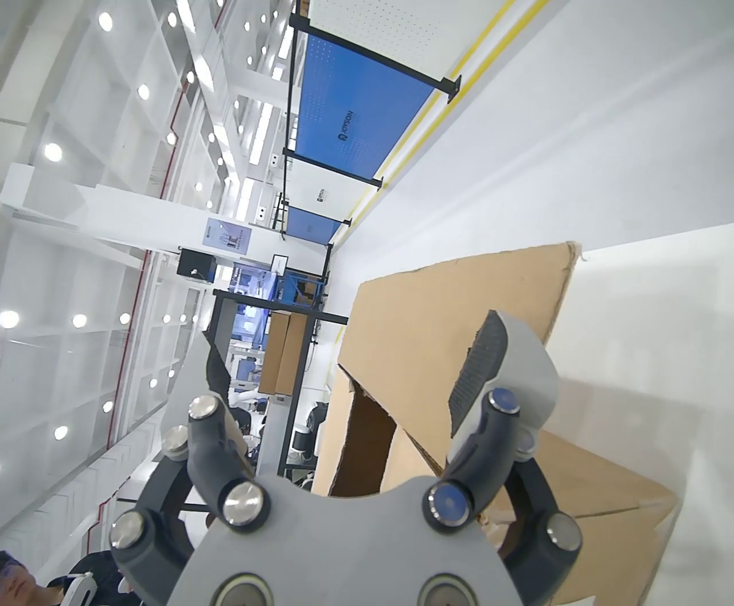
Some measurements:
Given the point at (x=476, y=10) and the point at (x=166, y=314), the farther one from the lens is the point at (x=166, y=314).
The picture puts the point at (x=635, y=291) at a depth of 0.20 m.
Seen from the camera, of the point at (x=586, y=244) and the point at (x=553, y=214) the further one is the point at (x=553, y=214).
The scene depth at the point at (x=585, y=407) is 0.22 m.
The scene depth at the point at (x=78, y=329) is 3.81 m.
